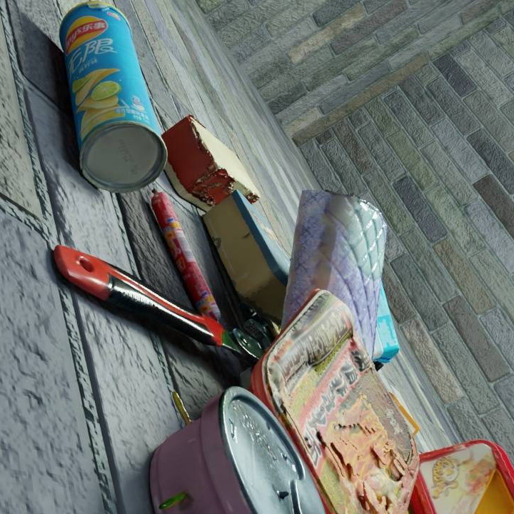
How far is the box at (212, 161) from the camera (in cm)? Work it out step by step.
Edge pixels: (188, 115), (252, 203)
Real size: about 13.7 cm
Apparent size = sqrt((252 - 188)^2 + (203 - 115)^2) = 109 px
Focal length: about 660 px
Distance from the camera = focal length * real size / apparent size = 660 * 13.7 / 109 = 83.0 cm
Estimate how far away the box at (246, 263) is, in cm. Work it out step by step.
Edge pixels: (210, 209), (281, 322)
Real size: about 15.3 cm
Apparent size = sqrt((281 - 210)^2 + (322 - 209)^2) = 133 px
Distance from the camera = focal length * real size / apparent size = 660 * 15.3 / 133 = 75.9 cm
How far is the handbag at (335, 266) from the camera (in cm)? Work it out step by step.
Edge pixels: (302, 191), (374, 356)
Real size: about 18.2 cm
Apparent size = sqrt((374 - 302)^2 + (356 - 191)^2) = 180 px
Distance from the camera = focal length * real size / apparent size = 660 * 18.2 / 180 = 66.7 cm
